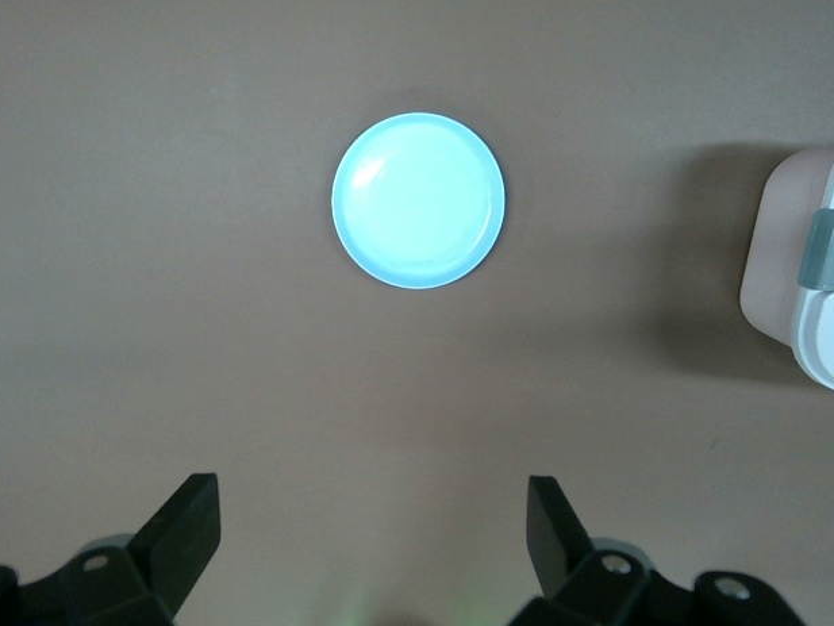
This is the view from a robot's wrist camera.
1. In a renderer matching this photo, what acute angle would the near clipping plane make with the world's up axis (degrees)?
77 degrees
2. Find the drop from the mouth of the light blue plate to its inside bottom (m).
0.011 meters
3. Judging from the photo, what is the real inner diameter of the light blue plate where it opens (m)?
0.170 meters
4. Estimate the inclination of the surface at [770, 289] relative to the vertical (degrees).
8 degrees
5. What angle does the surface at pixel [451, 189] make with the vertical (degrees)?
87 degrees
